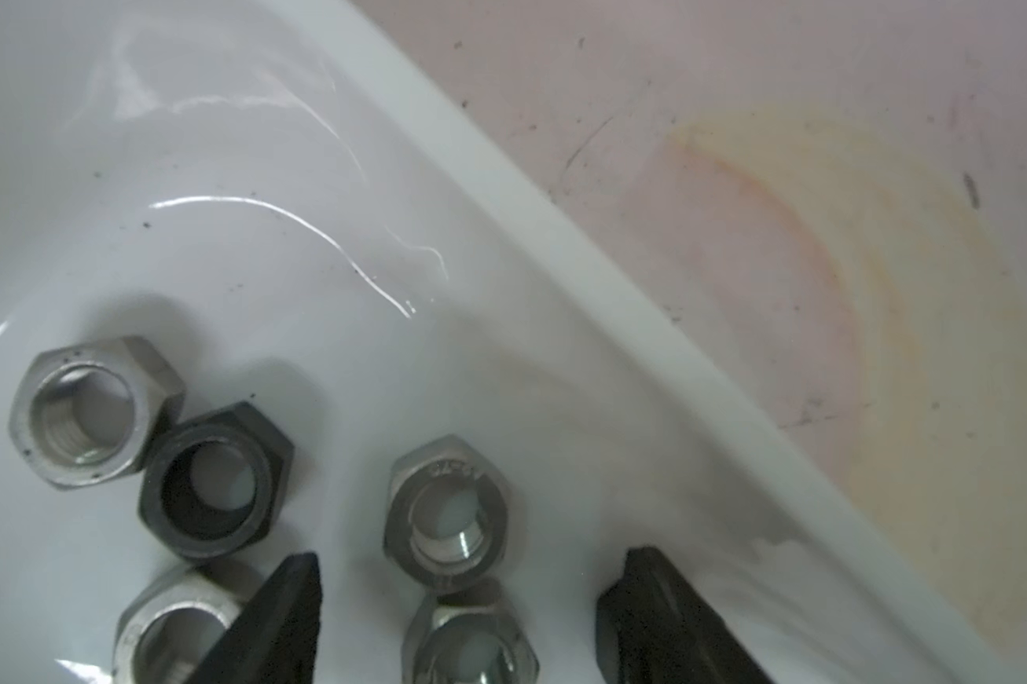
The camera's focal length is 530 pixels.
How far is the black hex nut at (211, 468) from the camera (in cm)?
9.2
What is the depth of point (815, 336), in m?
0.128
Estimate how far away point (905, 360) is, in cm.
13.2
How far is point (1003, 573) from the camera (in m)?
0.132
